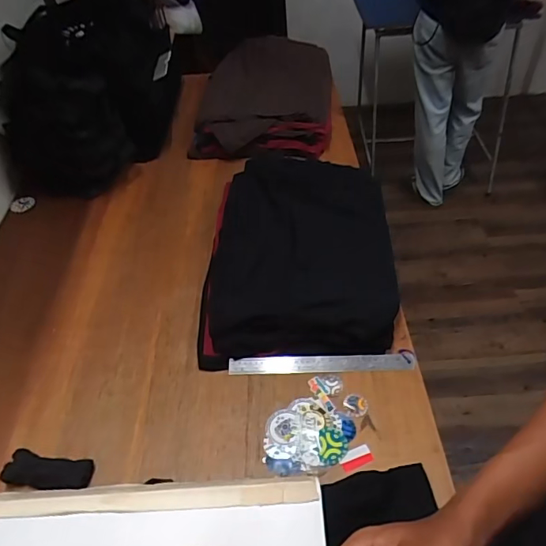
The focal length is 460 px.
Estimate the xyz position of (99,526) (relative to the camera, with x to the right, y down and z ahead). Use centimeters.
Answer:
(-18.9, 27.7, 51.7)

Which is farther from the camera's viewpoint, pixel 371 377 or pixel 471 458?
pixel 471 458

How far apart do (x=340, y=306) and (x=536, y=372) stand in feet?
4.030

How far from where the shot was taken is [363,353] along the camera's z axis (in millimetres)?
819

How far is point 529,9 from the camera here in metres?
1.861

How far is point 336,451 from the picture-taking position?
0.716 metres

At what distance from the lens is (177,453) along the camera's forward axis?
29.00 inches

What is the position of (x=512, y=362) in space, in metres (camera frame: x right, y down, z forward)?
(0.891, 0.332, 1.678)

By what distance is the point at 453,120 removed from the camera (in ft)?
6.808

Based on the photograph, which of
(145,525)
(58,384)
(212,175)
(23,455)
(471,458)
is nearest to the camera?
(145,525)

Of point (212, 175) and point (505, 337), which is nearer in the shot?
point (212, 175)

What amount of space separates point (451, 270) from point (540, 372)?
537 millimetres

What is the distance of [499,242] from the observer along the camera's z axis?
2.111 meters

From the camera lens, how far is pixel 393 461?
0.706m

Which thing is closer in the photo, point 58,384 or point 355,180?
point 58,384

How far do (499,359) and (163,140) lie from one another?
55.02 inches

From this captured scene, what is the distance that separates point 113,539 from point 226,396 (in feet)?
1.018

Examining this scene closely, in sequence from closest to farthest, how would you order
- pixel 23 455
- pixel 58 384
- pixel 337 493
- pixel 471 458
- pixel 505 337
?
pixel 337 493, pixel 23 455, pixel 58 384, pixel 471 458, pixel 505 337

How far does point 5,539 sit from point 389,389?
1.848ft

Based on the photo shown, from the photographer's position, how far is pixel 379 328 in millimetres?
802

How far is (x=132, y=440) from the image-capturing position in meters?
0.751

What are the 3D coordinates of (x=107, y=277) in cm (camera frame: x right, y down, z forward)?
(-35.6, 1.0, 101.2)

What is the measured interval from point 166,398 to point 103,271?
37.1 cm
